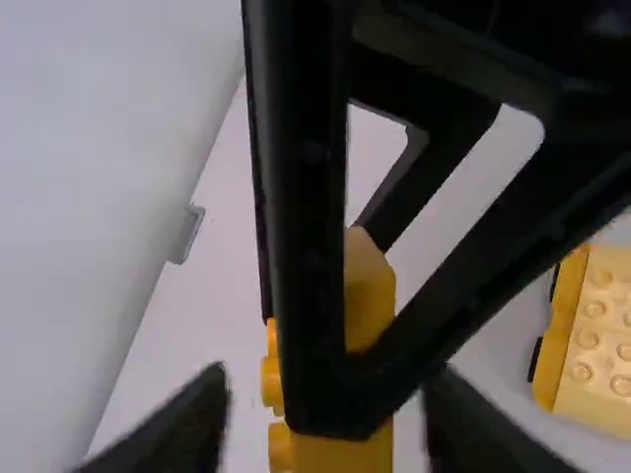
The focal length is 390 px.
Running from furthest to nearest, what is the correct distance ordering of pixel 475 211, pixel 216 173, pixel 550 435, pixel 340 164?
1. pixel 216 173
2. pixel 475 211
3. pixel 550 435
4. pixel 340 164

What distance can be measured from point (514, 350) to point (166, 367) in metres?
0.304

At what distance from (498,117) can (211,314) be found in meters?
0.295

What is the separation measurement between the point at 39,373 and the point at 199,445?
37.9 centimetres

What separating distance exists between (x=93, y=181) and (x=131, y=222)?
56 millimetres

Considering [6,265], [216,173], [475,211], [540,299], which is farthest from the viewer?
[216,173]

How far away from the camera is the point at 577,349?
0.612 ft

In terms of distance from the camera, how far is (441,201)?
286mm

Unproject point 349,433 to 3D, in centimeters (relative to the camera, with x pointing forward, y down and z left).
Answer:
(6.2, 3.1, -0.4)

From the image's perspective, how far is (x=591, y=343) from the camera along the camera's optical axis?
0.184 meters

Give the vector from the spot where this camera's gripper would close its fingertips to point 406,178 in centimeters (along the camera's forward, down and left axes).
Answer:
(0.0, -5.0, -2.0)

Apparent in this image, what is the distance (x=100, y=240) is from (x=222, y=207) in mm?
123

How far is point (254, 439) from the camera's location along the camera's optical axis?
11.70 inches

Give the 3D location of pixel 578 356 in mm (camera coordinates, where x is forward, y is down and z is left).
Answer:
(185, 56, -124)

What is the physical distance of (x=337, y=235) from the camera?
0.048m

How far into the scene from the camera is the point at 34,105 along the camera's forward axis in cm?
31.6

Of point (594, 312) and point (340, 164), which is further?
point (594, 312)

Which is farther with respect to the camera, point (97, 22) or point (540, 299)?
point (97, 22)

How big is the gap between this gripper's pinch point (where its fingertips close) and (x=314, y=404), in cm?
3.7

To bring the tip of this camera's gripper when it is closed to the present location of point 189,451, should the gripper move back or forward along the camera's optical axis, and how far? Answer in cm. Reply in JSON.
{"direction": "back", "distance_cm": 2.6}

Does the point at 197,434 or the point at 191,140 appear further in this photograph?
the point at 191,140

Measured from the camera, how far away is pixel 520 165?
0.873 feet

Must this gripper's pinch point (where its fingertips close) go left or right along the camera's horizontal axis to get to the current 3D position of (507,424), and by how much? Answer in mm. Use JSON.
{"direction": "right", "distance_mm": 29}

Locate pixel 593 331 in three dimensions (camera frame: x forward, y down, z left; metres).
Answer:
(0.186, 0.045, -0.131)

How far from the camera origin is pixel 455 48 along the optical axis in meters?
0.044

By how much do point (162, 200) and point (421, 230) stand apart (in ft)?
0.951

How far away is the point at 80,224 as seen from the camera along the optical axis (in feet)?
1.185
